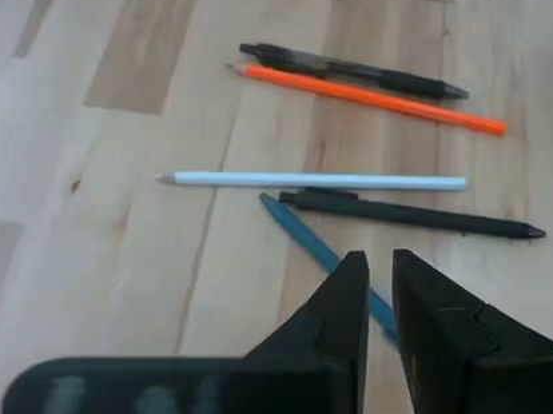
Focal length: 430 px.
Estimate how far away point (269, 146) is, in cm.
25.2
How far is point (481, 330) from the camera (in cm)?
6.4
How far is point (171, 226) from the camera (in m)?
0.232
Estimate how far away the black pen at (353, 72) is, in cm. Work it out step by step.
Physical span: about 14.5 cm
Edge pixels: (240, 49), (467, 97)
Apparent span = sqrt((467 - 240)^2 + (97 - 49)^2) = 232 px
Distance = focal length * physical span / apparent span = 430 * 14.5 / 232 = 26.9 cm
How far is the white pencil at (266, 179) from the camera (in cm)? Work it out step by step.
Physical span: about 17.4 cm
Edge pixels: (156, 178), (466, 183)
Apparent span = sqrt((466 - 156)^2 + (183 - 178)^2) = 310 px
Distance = focal length * physical span / apparent span = 430 * 17.4 / 310 = 24.1 cm
